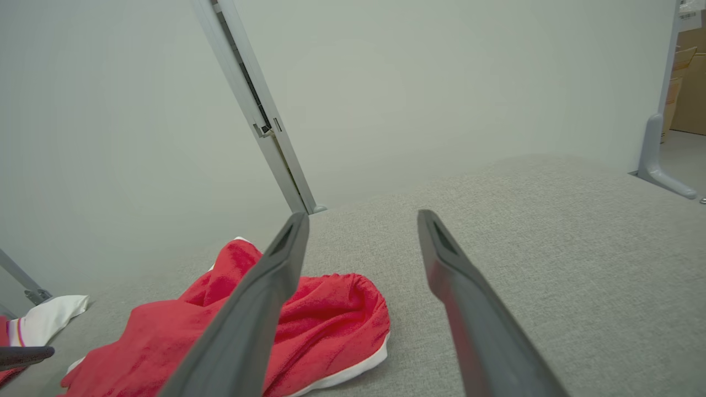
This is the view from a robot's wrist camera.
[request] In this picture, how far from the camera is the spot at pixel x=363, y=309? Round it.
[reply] Approximately 23 centimeters.
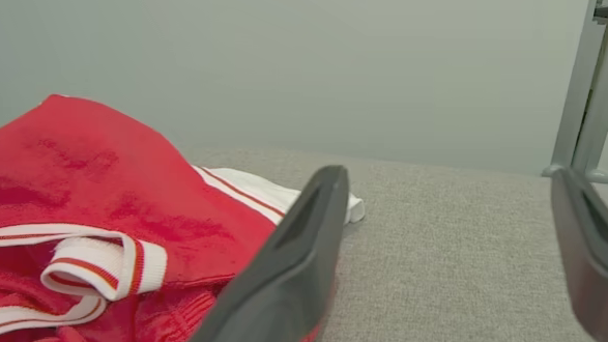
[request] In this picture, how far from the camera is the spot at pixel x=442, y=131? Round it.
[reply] Approximately 74 centimeters.
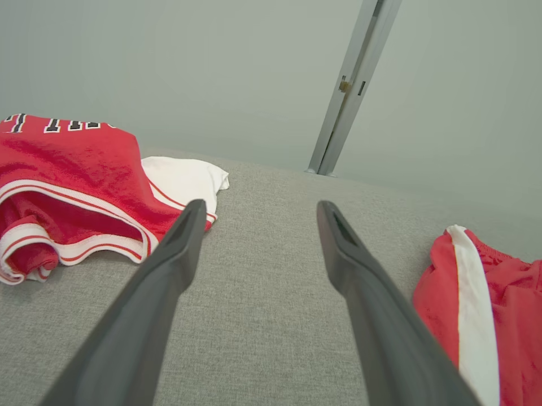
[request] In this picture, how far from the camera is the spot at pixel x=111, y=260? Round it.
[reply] Approximately 24 centimeters.
